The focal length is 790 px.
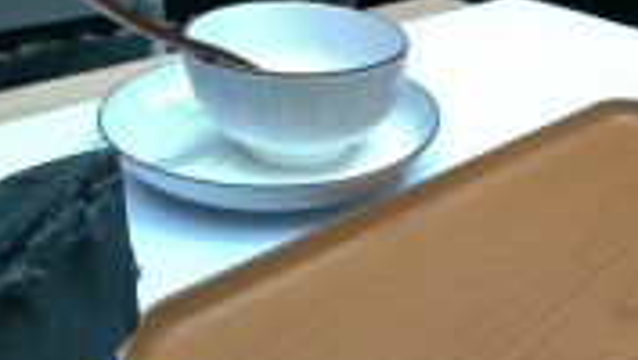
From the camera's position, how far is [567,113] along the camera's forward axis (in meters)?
0.510

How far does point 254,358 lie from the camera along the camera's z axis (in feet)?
0.967

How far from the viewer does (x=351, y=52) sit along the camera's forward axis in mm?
446

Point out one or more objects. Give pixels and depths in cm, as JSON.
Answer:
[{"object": "bowl", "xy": [293, 77], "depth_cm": 36.1}]

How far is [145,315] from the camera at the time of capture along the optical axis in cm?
30.1

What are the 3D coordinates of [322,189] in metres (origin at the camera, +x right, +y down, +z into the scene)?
(0.003, 0.004, 0.362)

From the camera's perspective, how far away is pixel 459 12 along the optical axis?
0.726 meters

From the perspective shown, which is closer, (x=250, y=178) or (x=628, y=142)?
(x=250, y=178)

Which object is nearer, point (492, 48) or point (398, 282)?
point (398, 282)

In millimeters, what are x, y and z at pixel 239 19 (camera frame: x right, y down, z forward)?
(-42, -89, 444)

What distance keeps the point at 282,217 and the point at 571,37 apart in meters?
0.393

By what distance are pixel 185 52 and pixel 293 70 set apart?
8.1cm

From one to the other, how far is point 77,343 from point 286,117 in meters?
0.294

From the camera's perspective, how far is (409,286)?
33.4 centimetres

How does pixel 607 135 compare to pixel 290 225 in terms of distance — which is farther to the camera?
pixel 607 135

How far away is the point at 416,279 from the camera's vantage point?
33.9 centimetres

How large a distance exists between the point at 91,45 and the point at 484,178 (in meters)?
2.074

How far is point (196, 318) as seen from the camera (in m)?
0.314
